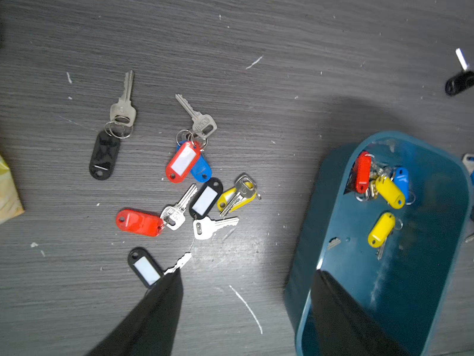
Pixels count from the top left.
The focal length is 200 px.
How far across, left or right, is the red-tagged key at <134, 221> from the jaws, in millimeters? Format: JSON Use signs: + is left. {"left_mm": 115}
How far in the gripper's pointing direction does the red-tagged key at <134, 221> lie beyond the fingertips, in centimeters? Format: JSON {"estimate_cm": 10.5}
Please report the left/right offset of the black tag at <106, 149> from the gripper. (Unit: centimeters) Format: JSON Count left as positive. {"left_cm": 13.8}
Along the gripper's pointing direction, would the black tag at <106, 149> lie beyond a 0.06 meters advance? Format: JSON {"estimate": true}
